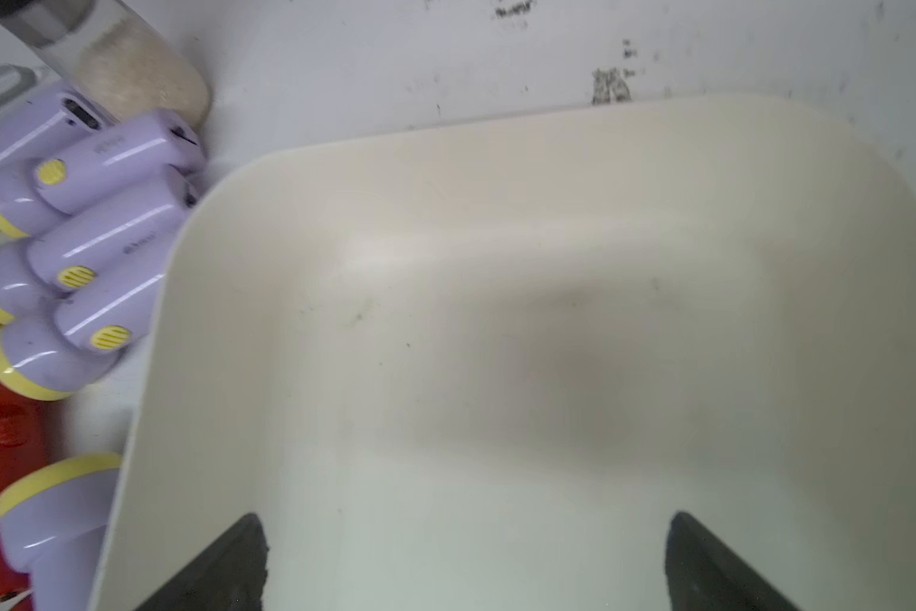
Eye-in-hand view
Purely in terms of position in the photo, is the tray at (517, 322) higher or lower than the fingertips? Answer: The tray at (517, 322) is higher in the photo.
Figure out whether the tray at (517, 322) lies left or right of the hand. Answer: My answer: right.
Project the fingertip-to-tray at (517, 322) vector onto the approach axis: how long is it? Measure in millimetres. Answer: Roughly 114 mm ahead of the tips.
